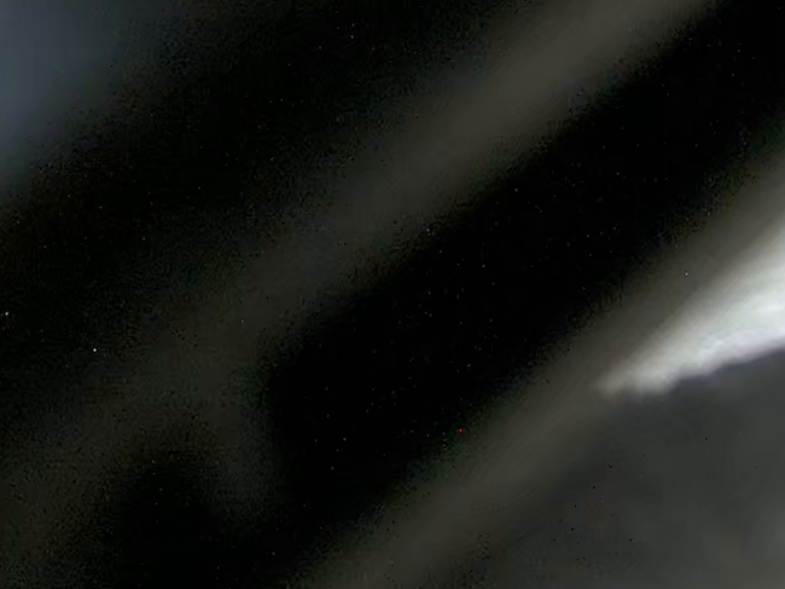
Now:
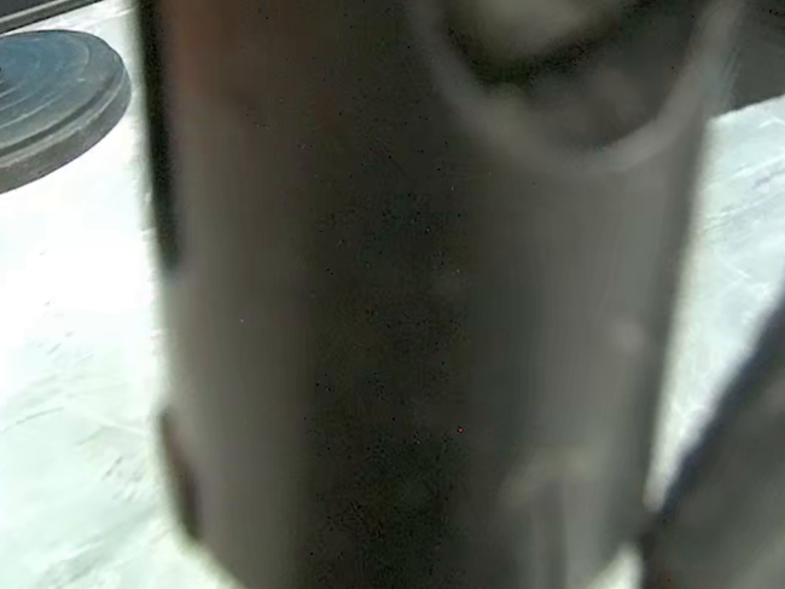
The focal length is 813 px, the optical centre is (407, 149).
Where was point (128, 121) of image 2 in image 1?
hidden
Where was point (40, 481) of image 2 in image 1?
out of view
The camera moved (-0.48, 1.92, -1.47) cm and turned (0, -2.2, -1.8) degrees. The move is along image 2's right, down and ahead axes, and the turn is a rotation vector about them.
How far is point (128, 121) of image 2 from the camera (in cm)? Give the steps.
In image 1: hidden, so can't triangulate
Depth by eye ~ 34.8 cm
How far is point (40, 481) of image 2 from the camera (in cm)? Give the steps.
In image 1: out of view, so can't triangulate
Depth by eye ~ 20.7 cm
